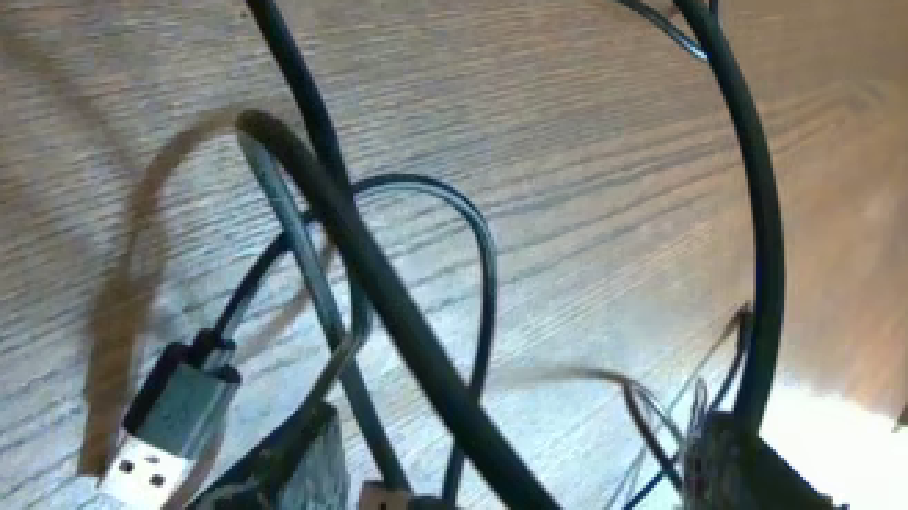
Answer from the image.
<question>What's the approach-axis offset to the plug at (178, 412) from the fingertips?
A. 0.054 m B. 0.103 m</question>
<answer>A</answer>
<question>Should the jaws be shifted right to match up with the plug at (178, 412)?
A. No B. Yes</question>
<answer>A</answer>
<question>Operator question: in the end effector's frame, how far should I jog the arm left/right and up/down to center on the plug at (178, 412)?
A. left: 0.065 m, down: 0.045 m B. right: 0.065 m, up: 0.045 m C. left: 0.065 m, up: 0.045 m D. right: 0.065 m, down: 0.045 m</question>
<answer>A</answer>
